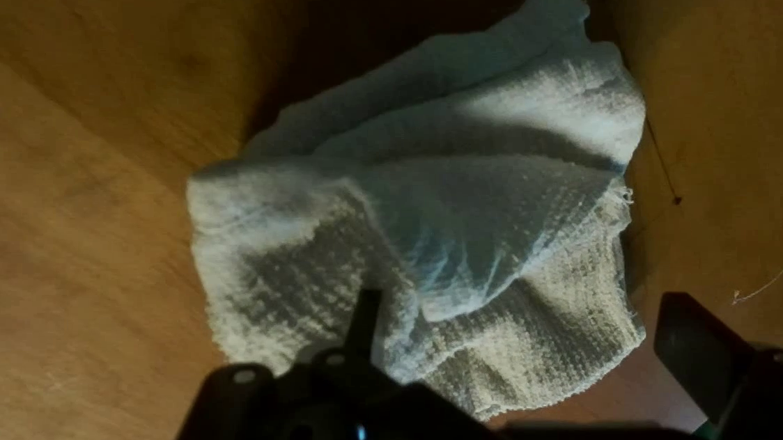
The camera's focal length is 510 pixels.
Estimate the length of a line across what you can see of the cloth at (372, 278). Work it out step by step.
Physical size ≈ 15.6 cm
Edge pixels: (221, 350), (633, 155)
Size in the image = √((633 - 221)² + (350 - 155)²) = 456 px
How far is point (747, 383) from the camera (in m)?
0.10
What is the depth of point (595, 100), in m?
0.16
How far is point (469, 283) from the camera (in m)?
0.15
